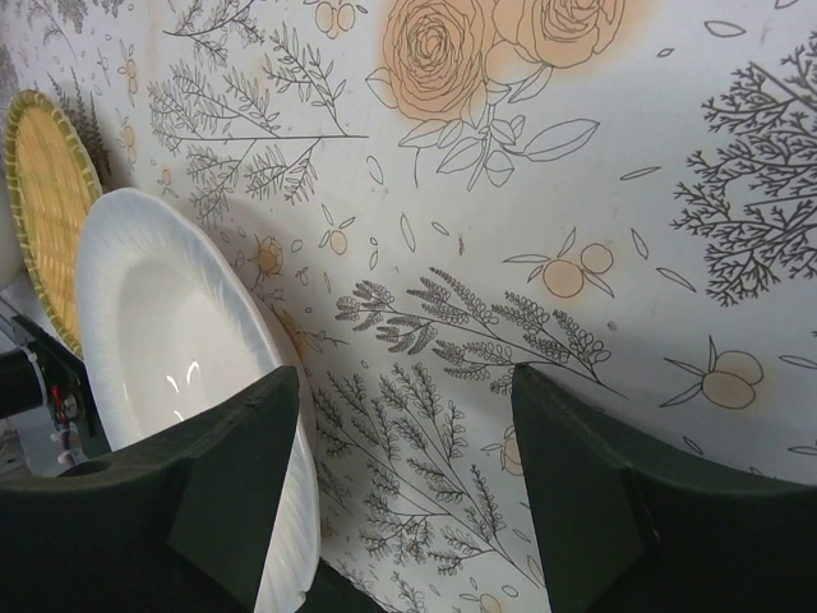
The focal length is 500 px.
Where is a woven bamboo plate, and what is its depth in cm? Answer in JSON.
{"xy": [55, 188], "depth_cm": 34.5}
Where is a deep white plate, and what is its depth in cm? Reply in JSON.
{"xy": [176, 337], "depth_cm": 27.3}
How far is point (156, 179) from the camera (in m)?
0.271
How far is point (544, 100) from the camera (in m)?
0.129
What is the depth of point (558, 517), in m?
0.104
